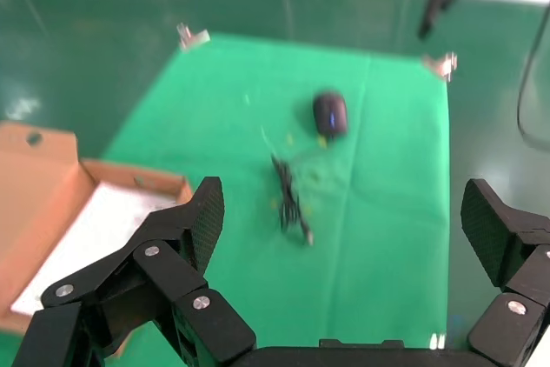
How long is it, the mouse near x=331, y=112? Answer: Around 0.085 meters long.
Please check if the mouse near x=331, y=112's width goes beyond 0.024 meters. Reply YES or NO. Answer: YES
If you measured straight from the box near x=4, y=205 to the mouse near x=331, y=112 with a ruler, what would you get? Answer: They're about 0.494 meters apart.
